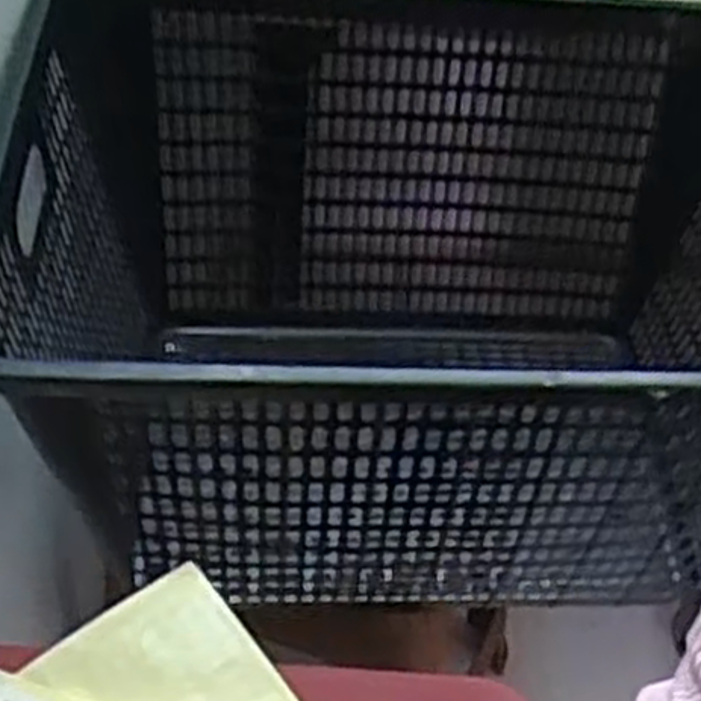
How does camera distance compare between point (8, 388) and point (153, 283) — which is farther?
point (153, 283)

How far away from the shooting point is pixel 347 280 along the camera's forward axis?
1060 millimetres

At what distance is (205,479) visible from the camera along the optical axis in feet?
2.222

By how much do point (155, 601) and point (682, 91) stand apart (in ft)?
2.021

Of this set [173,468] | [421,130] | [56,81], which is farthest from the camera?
[421,130]

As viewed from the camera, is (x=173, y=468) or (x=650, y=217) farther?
(x=650, y=217)

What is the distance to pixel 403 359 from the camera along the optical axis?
1091 mm

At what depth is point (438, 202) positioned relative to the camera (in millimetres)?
1022

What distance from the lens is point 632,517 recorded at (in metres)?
0.722

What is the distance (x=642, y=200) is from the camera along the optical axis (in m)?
0.999

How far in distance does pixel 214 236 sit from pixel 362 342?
0.172 metres

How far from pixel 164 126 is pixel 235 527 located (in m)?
0.376

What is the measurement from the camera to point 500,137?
38.49 inches

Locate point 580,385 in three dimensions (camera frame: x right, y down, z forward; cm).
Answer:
(12.2, 1.9, 59.4)

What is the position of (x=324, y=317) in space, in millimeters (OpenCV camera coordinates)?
(-23, -30, 1071)

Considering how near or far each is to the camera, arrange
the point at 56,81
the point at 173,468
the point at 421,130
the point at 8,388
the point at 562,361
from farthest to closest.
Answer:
1. the point at 562,361
2. the point at 421,130
3. the point at 56,81
4. the point at 173,468
5. the point at 8,388

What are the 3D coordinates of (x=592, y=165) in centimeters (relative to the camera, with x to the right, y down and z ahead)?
(21.1, -16.0, 99.0)

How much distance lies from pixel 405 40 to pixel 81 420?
1.464 ft

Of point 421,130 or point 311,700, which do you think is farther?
point 421,130

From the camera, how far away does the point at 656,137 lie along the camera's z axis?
965 mm

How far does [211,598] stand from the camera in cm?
62.9

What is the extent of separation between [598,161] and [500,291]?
0.151m

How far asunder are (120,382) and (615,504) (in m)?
0.320
